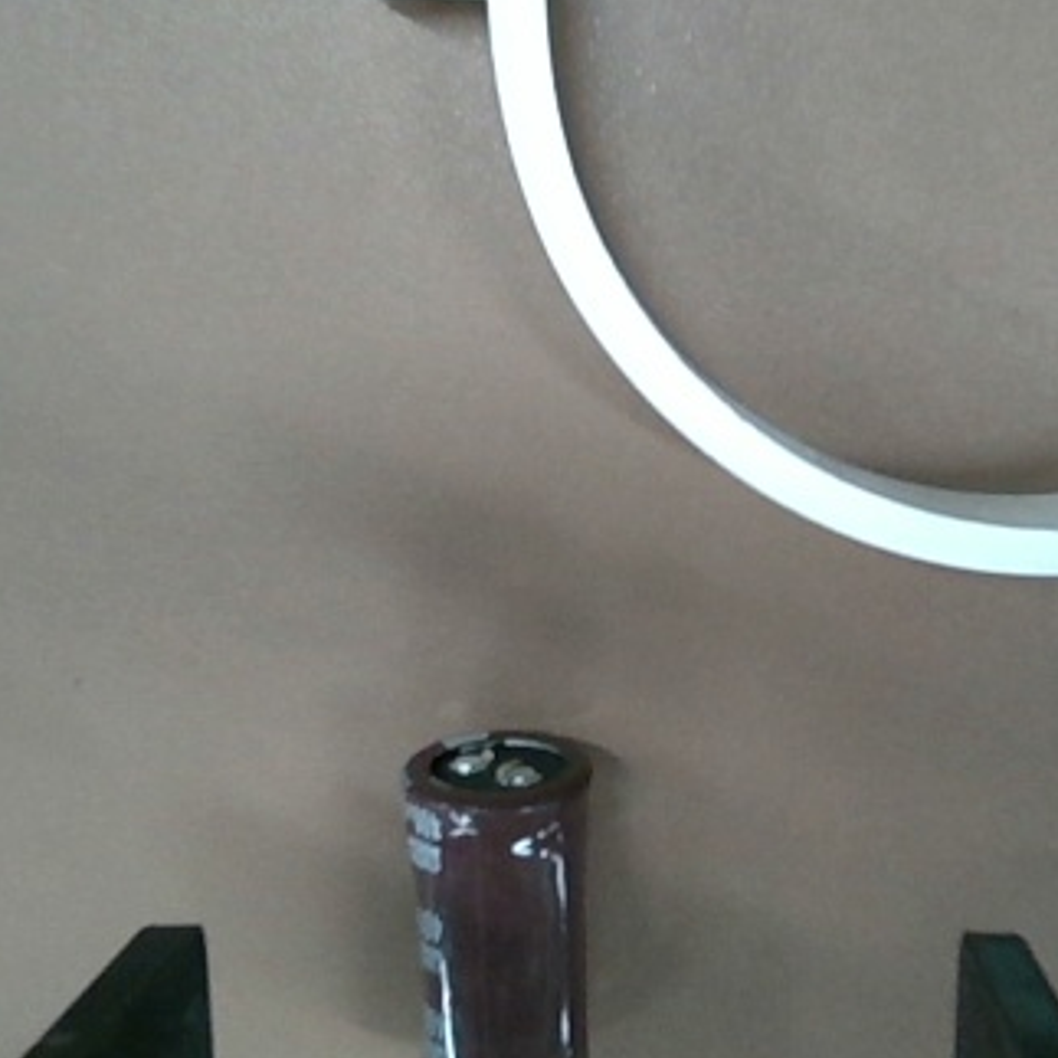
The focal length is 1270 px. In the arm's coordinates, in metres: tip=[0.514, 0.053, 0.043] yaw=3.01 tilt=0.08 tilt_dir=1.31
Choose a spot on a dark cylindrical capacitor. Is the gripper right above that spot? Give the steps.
Dark cylindrical capacitor: pixel (496, 800)
Spot straight below the gripper: (605, 836)
Gap right in the picture ≈ -0.014 m
Gap up in the picture ≈ 0.016 m
Picture right, in the arm's axes = (cos(yaw), sin(yaw)) = (cos(3.01), sin(3.01)) = (-0.991, 0.131)
Picture up, in the arm's axes = (-sin(yaw), cos(yaw)) = (-0.131, -0.991)
Move = gap right × picture right + gap up × picture up = -0.014 × (-0.991, 0.131) + 0.016 × (-0.131, -0.991) = (0.012, -0.018) m
Target = tip + move = (0.514, 0.053) + (0.012, -0.018) = (0.526, 0.035) m
Length of the move = √(0.012² + (-0.018)²) = 0.022 m
Lined up (within 0.02 m)? 0.022 ≥ 0.02, so no
